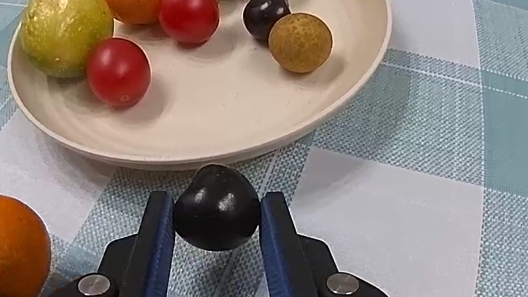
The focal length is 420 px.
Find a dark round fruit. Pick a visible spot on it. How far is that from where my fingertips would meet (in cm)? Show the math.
Where the fingertips would meet: at (218, 218), depth ≈ 12.9 cm
Dark round fruit: at (218, 209), depth ≈ 11.5 cm
Forward = object depth - fingertip depth = 11.5 - 12.9 = -1.4 cm
Right of the fingertips ≈ 0.0 cm
Down from the fingertips ≈ -0.7 cm
Straight-line distance = sqrt(forward^2 + right^2 + down^2) = sqrt((-1.4)^2 + 0.0^2 + (-0.7)^2) = 1.6 cm
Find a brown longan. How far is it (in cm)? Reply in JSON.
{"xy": [301, 43], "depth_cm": 18.3}
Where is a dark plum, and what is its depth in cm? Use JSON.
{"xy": [265, 14], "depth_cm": 20.7}
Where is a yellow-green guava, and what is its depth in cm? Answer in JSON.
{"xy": [67, 30], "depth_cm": 19.8}
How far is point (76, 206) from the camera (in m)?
0.167
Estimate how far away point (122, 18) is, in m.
0.234
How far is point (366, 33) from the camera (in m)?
0.201
